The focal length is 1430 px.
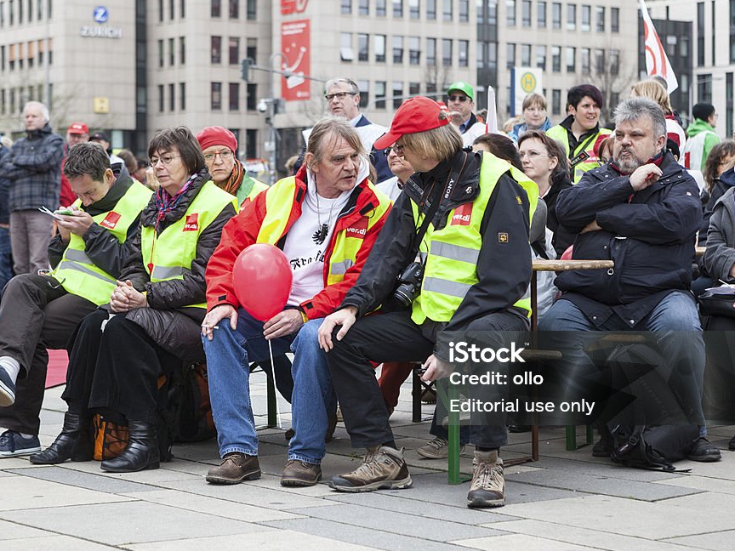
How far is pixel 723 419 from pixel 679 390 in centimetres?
84

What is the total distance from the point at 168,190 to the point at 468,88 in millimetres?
5445

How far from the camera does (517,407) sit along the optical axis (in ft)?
22.8

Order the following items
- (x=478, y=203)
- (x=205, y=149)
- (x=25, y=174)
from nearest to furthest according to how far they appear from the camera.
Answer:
(x=478, y=203), (x=205, y=149), (x=25, y=174)

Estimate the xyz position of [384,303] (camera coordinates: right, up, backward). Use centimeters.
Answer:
(9, -14, -706)

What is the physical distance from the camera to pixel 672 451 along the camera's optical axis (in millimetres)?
7311

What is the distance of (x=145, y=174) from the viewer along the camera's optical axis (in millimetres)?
16071

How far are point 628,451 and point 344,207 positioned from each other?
6.23 feet

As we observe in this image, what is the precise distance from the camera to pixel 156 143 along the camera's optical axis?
7.76 meters

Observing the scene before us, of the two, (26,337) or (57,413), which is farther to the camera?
(57,413)

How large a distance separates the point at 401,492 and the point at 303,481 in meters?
0.49

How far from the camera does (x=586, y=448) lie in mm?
7975

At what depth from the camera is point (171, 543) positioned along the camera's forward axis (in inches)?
217

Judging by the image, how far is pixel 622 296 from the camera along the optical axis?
7402 mm

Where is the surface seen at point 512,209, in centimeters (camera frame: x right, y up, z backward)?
(68, 31, -669)

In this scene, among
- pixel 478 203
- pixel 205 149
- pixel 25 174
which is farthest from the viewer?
pixel 25 174

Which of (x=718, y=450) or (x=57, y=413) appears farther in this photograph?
(x=57, y=413)

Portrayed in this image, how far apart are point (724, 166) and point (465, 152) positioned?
143 inches

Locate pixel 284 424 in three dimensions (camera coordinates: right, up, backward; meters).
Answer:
(-0.52, -0.94, -9.00)

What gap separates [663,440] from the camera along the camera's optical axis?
23.8 feet

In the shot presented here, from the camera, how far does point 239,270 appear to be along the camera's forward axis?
277 inches

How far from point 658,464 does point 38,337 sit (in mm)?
3331
